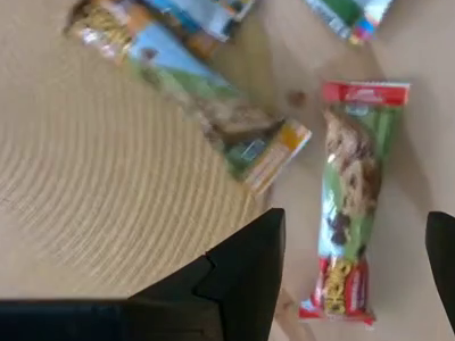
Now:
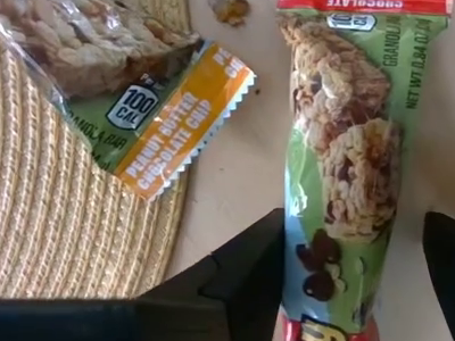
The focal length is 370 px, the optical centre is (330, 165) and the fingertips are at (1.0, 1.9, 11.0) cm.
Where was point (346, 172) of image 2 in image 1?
[353, 182]
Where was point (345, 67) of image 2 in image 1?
[354, 132]
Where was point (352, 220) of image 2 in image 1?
[355, 206]
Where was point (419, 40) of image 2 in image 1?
[389, 119]
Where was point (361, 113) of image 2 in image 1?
[361, 154]
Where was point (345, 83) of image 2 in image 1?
[354, 140]
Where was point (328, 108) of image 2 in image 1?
[348, 152]
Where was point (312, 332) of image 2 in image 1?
[334, 261]
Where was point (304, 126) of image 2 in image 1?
[333, 160]
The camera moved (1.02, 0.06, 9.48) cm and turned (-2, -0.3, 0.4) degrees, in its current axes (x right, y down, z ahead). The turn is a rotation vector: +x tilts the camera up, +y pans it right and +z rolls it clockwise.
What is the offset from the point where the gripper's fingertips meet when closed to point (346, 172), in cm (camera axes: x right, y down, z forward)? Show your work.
In image 1: (353, 182)
Lens distortion: small
Without the rotation = (353, 182) rotated by (2, 0.3, -0.4) degrees = (355, 169)
Disparity in x = 355 − 346 = 9 px, too small to triangulate
Estimated depth ≈ 9.3 cm
Right of the camera = (x − centre x) × depth / focal length = (346 − 330) × 9.3 / 370 = 0.4 cm
Down from the camera = (y − centre y) × depth / focal length = (172 − 165) × 9.3 / 370 = 0.2 cm
From the fingertips = (right, down, depth) − fingertips = (0.4, 0.2, 9.3) − (1.0, 1.9, 11.0) = (-0.6, -1.7, -1.7) cm
Between the fingers? no
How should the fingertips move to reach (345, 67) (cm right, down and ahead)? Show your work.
In image 1: (354, 132)
Lens distortion: small
Without the rotation = (354, 132) rotated by (2, 0.3, -0.4) degrees = (356, 119)
Disparity in y = 119 − 67 = 52 px
Pixels from centre = 119 − 165 = -46 px
Depth = (focal length × move down − pixels from centre × move ahead) / disparity = (370 × 0.06 − (-46) × 9.48) / 52 = (22.2 − (-436.08)) / 52 = 458.28 / 52 = 8.8 cm
Right of the camera = (x − centre x) × depth / focal length = (345 − 330) × 8.8 / 370 = 0.4 cm
Down from the camera = (y − centre y) × depth / focal length = (67 − 165) × 8.8 / 370 = -2.3 cm
From the fingertips = (right, down, depth) − fingertips = (0.4, -2.3, 8.8) − (1.0, 1.9, 11.0) = (-0.6, -4.2, -2.2) cm
Between the fingers? no
